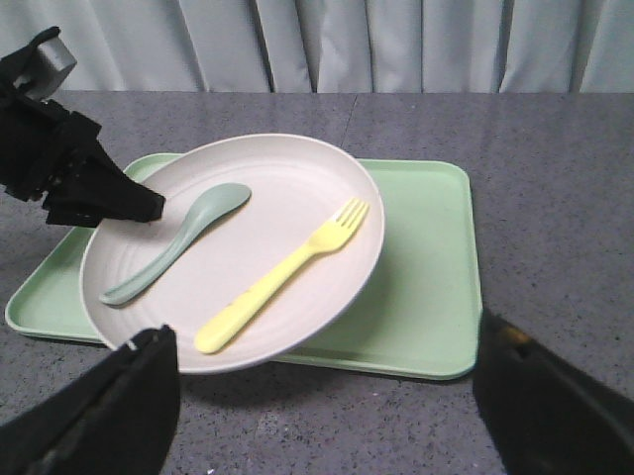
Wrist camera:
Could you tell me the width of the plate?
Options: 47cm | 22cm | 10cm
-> 22cm
